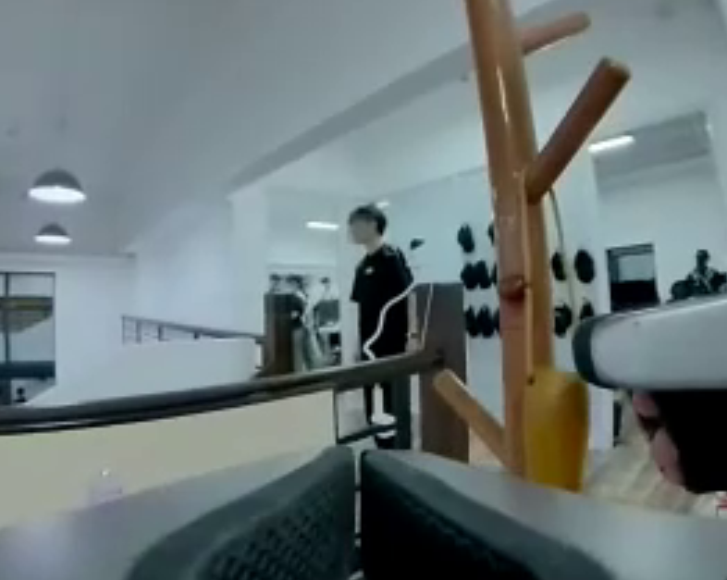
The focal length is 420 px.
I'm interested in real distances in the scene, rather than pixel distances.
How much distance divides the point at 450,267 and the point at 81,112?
4315mm

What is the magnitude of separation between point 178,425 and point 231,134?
98.21 inches

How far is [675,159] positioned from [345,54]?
15.368 feet

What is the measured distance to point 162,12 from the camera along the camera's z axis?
2.776 metres

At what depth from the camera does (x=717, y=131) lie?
2290 mm

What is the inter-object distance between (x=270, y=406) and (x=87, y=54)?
3838 mm

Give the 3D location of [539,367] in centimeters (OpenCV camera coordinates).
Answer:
(10.5, 4.8, 24.2)

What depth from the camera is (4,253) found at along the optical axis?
520.1cm

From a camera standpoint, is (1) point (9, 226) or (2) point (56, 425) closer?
(2) point (56, 425)

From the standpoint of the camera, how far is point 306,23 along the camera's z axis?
2.162 meters

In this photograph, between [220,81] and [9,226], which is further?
[9,226]

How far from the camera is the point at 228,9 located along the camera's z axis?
2889 millimetres

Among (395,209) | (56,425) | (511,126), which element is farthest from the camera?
(395,209)

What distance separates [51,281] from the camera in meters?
5.970

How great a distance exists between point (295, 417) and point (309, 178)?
3.246 meters

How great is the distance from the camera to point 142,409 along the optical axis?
2.951ft

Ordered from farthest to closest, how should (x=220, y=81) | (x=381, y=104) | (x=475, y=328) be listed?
(x=475, y=328), (x=220, y=81), (x=381, y=104)

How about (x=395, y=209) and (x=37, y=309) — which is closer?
(x=395, y=209)

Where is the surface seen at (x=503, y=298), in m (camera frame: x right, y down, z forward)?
(0.086, 0.006, 0.253)

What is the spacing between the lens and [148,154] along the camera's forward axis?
4.624 m

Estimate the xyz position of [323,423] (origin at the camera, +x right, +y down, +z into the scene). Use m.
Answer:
(-0.114, 0.387, 1.193)

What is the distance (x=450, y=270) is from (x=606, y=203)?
2864 millimetres

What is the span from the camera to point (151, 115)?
418.5 centimetres
